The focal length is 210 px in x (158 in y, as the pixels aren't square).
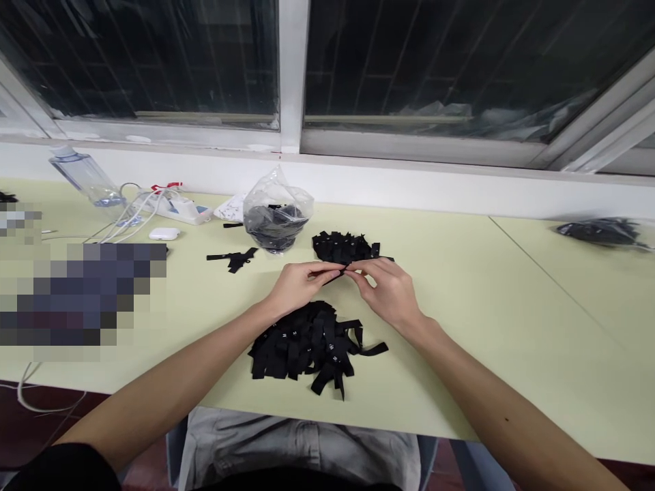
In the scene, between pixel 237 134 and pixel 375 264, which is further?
pixel 237 134

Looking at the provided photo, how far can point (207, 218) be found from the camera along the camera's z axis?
49.8cm

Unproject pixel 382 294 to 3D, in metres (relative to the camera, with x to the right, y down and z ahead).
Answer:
(0.073, 0.090, 0.312)

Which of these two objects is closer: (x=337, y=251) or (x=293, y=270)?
(x=293, y=270)

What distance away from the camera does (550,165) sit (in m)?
0.64

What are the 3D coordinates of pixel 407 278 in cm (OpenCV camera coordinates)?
(10.7, 6.0, 31.5)

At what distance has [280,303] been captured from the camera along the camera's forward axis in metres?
0.30

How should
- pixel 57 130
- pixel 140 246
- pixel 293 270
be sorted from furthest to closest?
pixel 57 130 > pixel 140 246 > pixel 293 270

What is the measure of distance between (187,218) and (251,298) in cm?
30.3

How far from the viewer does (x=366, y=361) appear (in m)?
0.32

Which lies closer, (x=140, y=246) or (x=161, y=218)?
(x=140, y=246)

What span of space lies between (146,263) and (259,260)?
0.24 metres

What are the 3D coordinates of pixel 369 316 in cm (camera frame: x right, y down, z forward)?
(6.6, 15.6, 37.5)

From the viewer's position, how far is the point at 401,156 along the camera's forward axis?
62.0cm

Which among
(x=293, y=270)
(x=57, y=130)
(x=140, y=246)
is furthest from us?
(x=57, y=130)

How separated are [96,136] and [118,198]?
12.43 inches

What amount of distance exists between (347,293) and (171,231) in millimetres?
425

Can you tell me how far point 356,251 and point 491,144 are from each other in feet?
1.70

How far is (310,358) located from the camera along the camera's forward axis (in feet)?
1.00

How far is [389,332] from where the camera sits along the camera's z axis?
357mm

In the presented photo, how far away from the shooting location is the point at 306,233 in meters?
0.51

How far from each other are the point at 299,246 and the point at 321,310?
19.2cm

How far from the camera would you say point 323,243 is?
476mm
